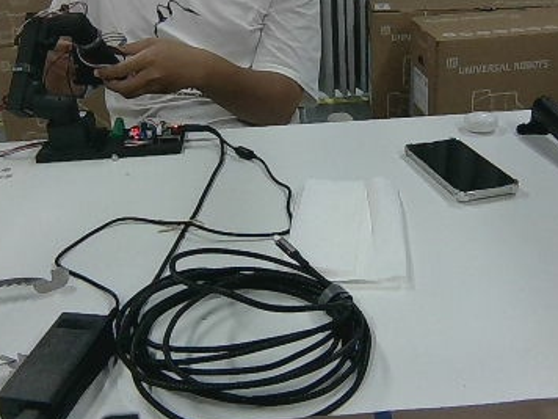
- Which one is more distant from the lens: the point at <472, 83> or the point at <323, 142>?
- The point at <472, 83>.
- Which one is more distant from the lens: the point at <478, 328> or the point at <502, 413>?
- The point at <478, 328>.
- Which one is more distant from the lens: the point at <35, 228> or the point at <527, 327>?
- The point at <35, 228>.
